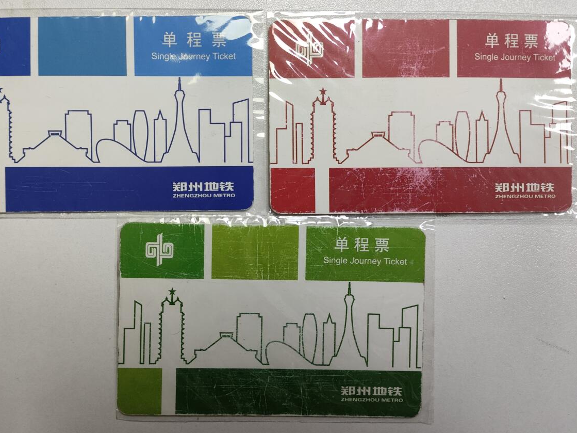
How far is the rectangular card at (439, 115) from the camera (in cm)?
14.7
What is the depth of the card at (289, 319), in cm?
14.7
